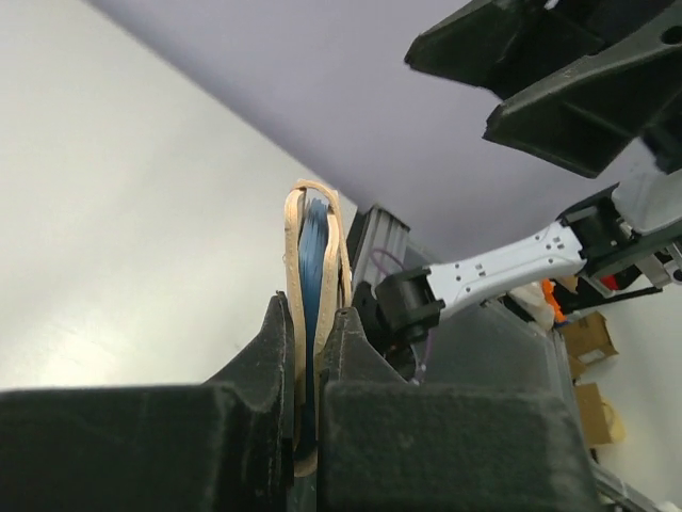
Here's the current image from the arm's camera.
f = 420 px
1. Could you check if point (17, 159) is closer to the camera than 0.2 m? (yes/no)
No
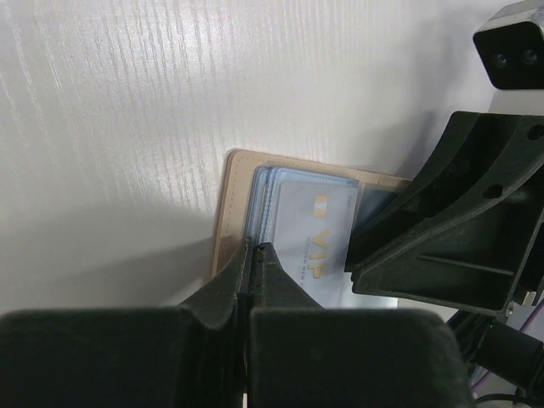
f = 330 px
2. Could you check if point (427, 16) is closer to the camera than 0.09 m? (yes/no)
No
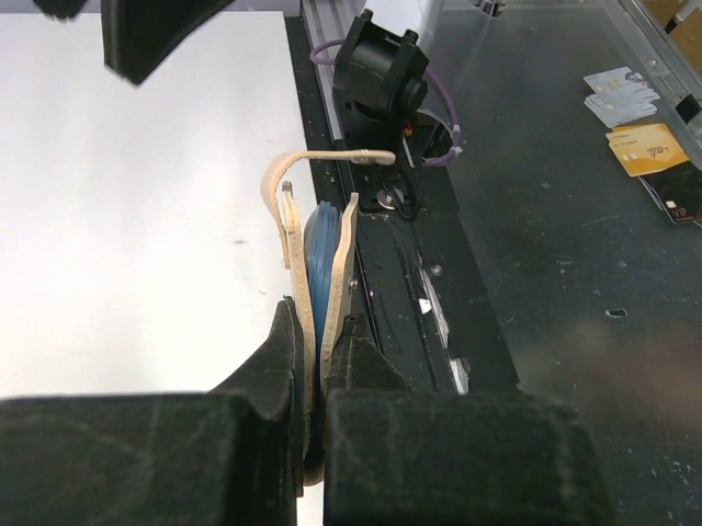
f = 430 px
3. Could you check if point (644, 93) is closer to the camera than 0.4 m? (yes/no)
No
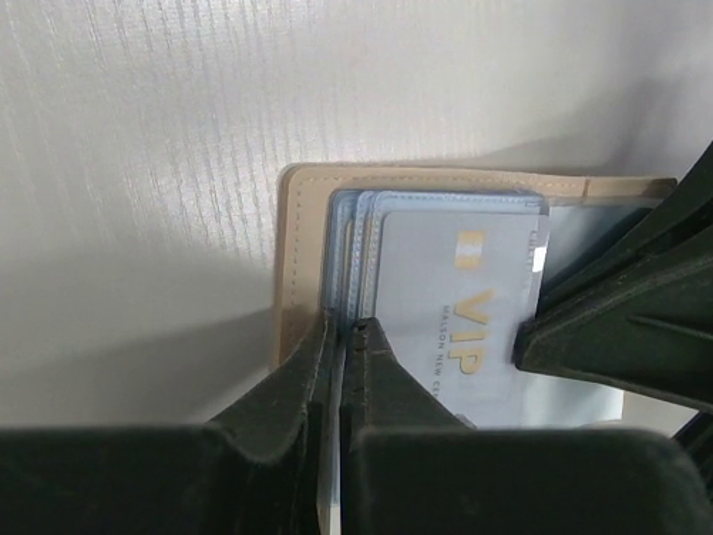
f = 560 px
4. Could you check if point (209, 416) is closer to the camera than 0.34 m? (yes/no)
Yes
